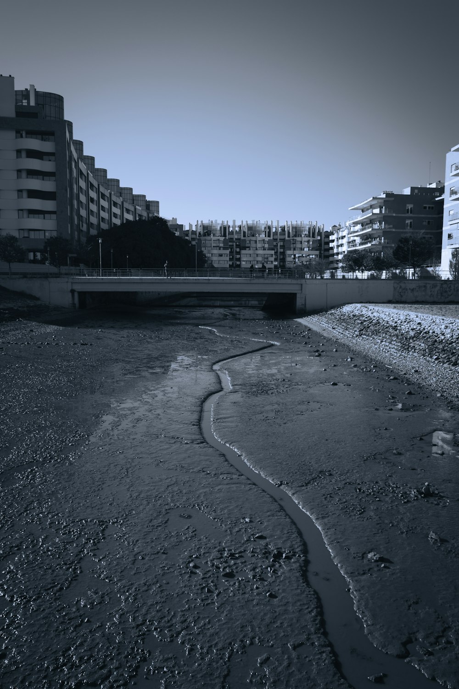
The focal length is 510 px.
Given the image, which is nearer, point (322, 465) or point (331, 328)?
point (322, 465)

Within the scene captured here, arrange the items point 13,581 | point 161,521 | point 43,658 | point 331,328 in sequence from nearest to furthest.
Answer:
point 43,658 → point 13,581 → point 161,521 → point 331,328

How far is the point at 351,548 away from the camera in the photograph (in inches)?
266

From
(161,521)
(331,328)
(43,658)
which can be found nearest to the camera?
(43,658)

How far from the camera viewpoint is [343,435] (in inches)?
455

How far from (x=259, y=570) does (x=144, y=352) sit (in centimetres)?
1951

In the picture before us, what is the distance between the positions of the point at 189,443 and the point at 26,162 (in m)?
72.3

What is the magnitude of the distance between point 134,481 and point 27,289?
155 feet

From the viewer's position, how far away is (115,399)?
48.8ft

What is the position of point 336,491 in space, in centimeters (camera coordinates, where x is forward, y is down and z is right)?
(846, 242, 177)

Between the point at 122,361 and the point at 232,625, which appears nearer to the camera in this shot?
the point at 232,625

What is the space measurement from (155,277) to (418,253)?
35.6 m

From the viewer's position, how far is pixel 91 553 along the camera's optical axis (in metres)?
6.50

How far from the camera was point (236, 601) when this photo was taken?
5602mm

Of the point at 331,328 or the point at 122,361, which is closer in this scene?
the point at 122,361

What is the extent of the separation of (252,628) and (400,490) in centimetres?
419

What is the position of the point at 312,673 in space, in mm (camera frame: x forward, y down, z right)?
(4648, 2974, 754)

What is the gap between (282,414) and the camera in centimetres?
1341

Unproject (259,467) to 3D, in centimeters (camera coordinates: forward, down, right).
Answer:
(962, 231, 55)

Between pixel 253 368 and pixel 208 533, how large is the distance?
45.0 ft

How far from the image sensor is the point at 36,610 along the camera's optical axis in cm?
539

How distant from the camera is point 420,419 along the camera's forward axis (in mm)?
12789

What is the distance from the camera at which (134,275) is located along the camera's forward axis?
178ft
